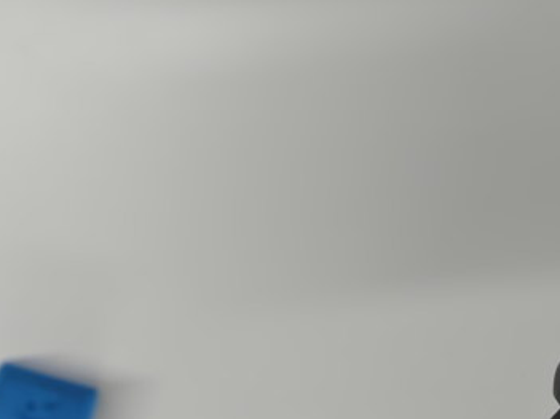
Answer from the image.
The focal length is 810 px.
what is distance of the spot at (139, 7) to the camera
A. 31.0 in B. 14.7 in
B. 14.7 in

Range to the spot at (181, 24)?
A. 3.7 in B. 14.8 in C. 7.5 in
B. 14.8 in

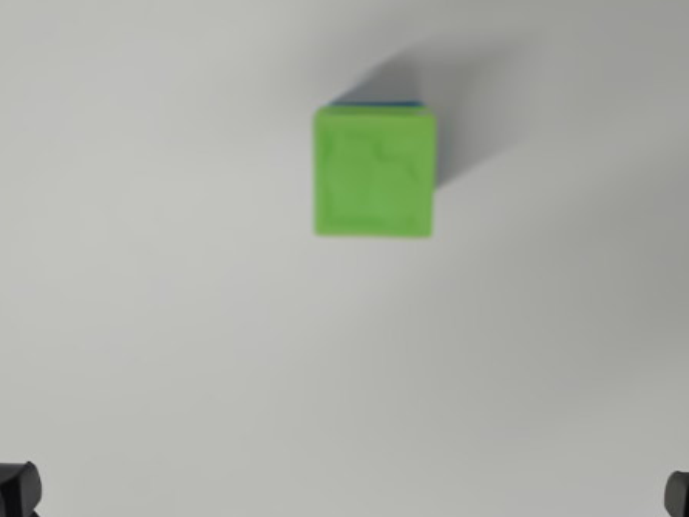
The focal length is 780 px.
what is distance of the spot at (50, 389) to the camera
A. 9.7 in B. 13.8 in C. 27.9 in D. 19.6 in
D. 19.6 in

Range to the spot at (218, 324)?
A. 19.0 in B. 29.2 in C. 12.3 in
A. 19.0 in

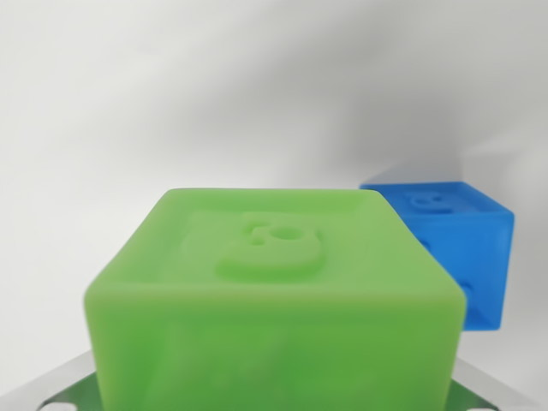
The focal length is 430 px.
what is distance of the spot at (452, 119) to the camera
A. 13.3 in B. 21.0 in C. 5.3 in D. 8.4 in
D. 8.4 in

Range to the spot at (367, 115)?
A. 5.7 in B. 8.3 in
B. 8.3 in

